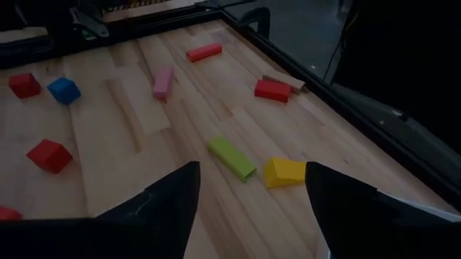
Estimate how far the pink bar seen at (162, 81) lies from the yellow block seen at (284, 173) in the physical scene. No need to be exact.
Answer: 27 centimetres.
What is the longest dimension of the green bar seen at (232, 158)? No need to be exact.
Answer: 8 centimetres.
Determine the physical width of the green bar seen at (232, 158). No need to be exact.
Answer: 3 centimetres.
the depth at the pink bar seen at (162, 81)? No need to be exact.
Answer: 42 centimetres.
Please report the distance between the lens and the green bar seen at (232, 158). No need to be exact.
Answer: 31 centimetres.
